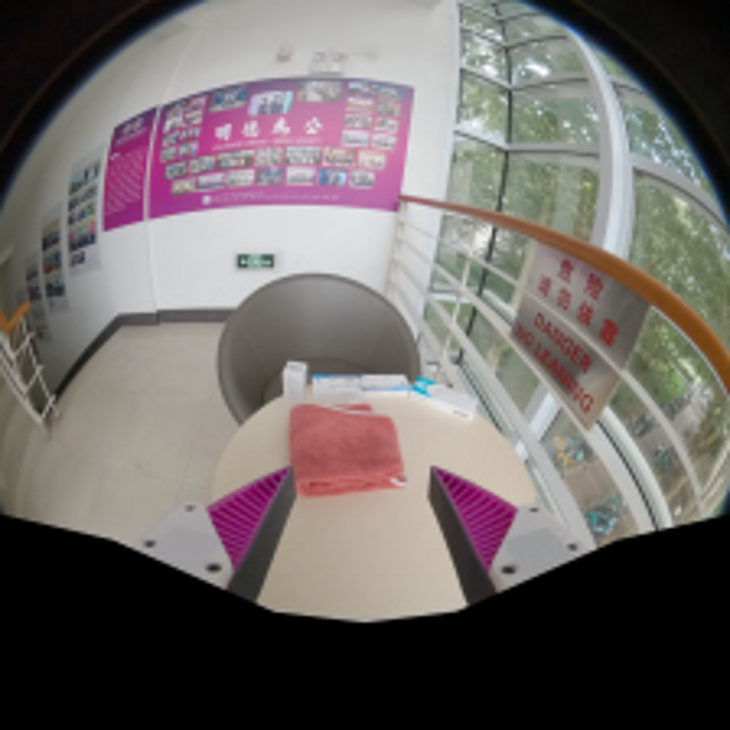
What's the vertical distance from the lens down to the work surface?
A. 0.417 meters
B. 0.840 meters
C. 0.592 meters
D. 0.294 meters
A
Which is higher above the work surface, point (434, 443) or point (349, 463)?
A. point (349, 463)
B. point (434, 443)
A
